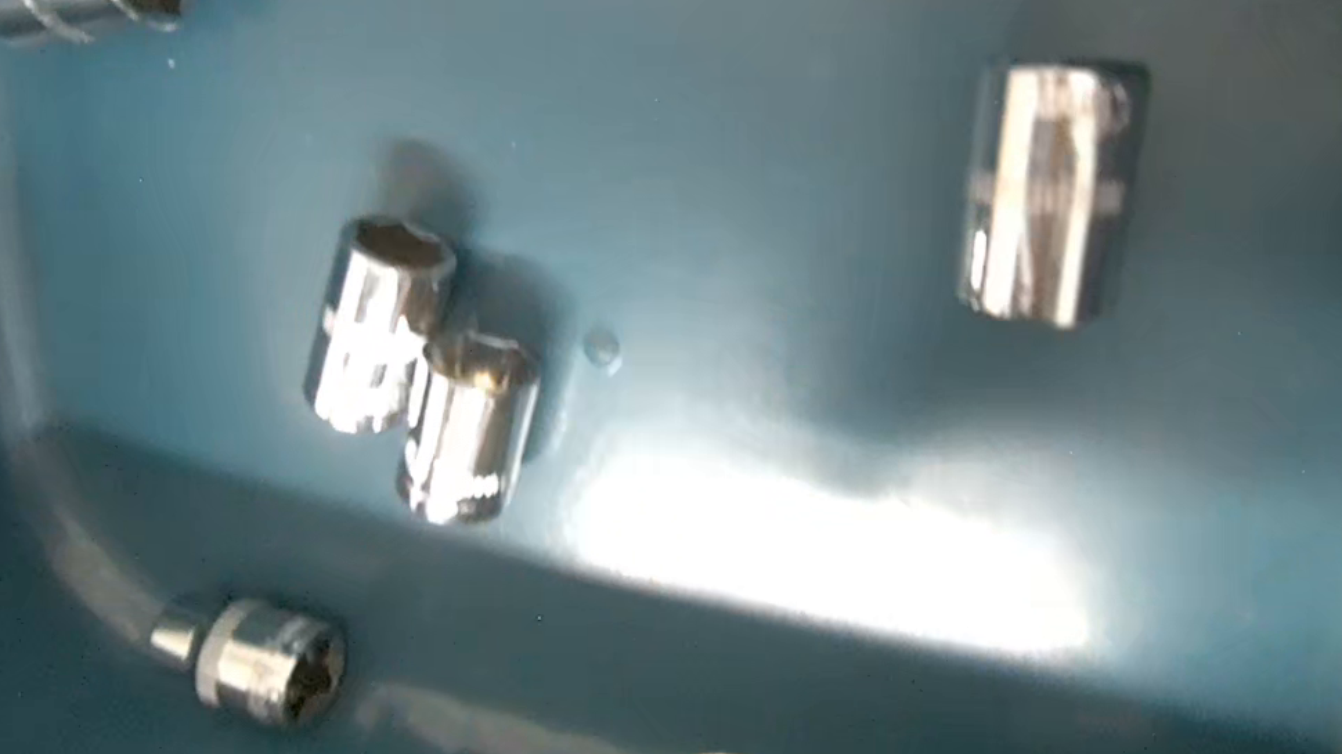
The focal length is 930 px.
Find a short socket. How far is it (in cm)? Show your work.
Location: (392, 277)
Endpoints: (322, 313), (430, 340)
Size in pixels = √((430 − 322)² + (340 − 313)²) = 111 px
True size ≈ 1.4 cm
Distance = focal length × true size / size in pixels = 930 × 1.4 / 111 = 11.7 cm
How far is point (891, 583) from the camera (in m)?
0.130
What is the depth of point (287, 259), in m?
0.141
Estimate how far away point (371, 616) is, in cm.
15.6
